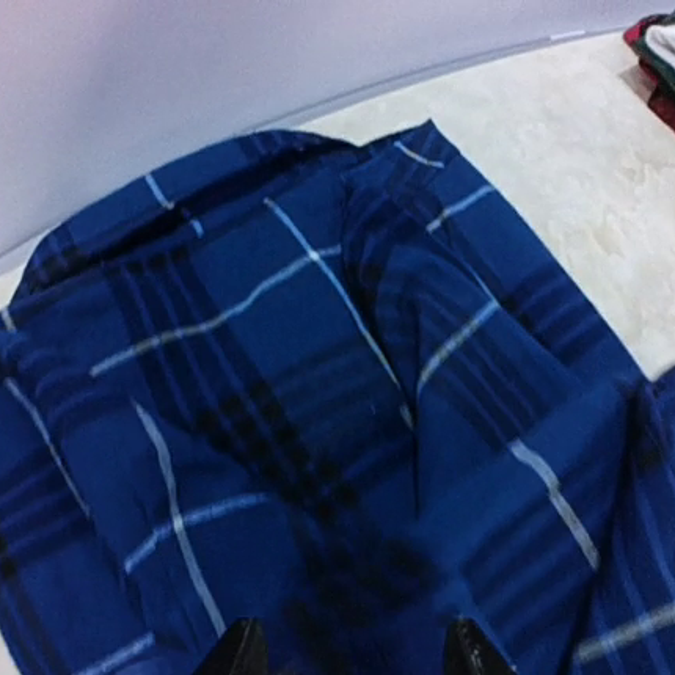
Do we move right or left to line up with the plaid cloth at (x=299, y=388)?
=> Left
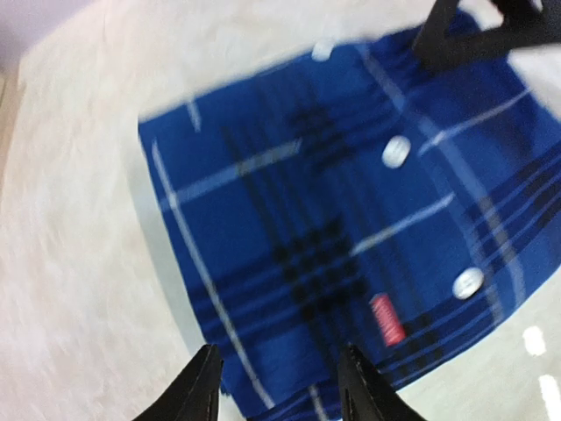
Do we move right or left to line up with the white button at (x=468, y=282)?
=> Right
